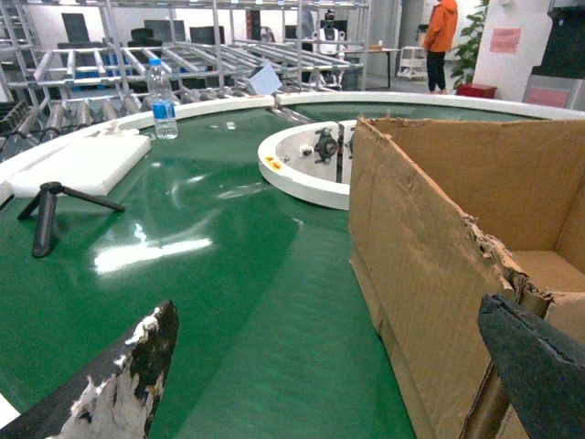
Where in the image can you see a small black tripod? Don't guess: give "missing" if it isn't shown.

[49, 206]

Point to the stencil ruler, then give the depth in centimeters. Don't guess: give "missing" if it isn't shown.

missing

